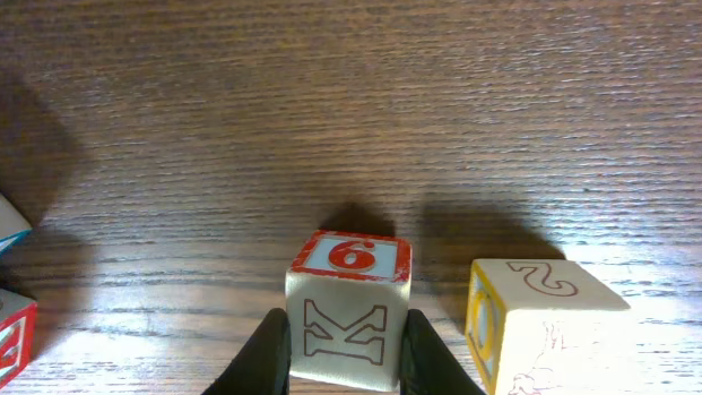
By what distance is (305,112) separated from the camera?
0.349 feet

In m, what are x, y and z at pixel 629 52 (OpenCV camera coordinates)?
(0.075, -0.039, 0.100)

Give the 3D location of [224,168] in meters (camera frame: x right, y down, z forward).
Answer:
(-0.039, -0.009, 0.111)

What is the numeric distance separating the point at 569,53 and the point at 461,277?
7.1 cm

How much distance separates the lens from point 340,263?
8.9 cm

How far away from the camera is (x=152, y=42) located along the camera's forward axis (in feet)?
0.336

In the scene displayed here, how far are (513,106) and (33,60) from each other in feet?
0.460

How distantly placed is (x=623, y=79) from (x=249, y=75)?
4.11 inches

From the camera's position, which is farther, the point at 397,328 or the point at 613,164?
the point at 613,164

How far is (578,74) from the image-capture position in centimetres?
10.2

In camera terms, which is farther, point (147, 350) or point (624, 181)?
point (147, 350)

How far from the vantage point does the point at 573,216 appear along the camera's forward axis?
112mm

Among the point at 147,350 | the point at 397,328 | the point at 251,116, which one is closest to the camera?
the point at 397,328

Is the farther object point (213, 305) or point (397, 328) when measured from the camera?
point (213, 305)

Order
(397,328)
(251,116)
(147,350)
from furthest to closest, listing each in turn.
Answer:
(147,350)
(251,116)
(397,328)

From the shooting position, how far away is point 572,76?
10.2 cm

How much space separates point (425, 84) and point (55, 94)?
0.359 ft

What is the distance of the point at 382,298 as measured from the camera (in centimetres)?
8.3

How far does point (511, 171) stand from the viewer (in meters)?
0.109

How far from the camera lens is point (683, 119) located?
104 millimetres

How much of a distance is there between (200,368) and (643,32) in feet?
0.565

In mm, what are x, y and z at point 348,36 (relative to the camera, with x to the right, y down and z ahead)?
(-1, -44, 101)

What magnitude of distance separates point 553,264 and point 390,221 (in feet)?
0.165
